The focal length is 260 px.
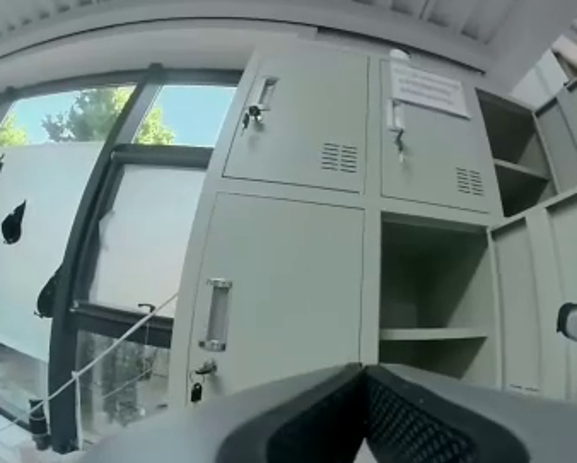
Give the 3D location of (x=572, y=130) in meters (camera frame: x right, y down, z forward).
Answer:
(0.747, -0.300, 0.409)

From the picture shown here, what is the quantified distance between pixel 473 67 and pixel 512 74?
263 mm

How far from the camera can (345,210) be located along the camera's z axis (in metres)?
0.448

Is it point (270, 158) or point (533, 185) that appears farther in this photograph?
point (533, 185)

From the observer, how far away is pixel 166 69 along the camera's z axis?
1615mm

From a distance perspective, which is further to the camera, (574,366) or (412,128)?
(412,128)

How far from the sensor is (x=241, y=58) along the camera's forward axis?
1.491 meters

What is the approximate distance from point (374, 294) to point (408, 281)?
458 mm

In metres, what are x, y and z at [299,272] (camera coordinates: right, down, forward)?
(0.017, 0.066, 0.416)

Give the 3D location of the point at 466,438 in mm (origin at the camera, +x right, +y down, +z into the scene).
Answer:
(42, 54, 44)

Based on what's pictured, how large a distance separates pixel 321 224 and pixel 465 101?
534mm

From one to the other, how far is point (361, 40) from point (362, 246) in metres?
1.497

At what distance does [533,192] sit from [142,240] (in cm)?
162.9

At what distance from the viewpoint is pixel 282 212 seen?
1.480 ft

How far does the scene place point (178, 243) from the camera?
122.4 centimetres

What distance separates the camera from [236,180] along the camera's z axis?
0.475 m

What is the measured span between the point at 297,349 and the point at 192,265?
0.705 ft

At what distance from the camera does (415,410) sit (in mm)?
64

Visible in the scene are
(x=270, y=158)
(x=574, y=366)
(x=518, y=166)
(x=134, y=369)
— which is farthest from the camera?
(x=134, y=369)

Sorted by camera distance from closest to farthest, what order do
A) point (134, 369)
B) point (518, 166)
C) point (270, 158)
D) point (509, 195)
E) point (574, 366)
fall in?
point (574, 366)
point (270, 158)
point (518, 166)
point (509, 195)
point (134, 369)

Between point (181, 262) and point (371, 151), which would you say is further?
point (181, 262)

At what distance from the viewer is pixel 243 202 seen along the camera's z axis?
0.460 m

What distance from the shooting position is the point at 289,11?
124.6 centimetres
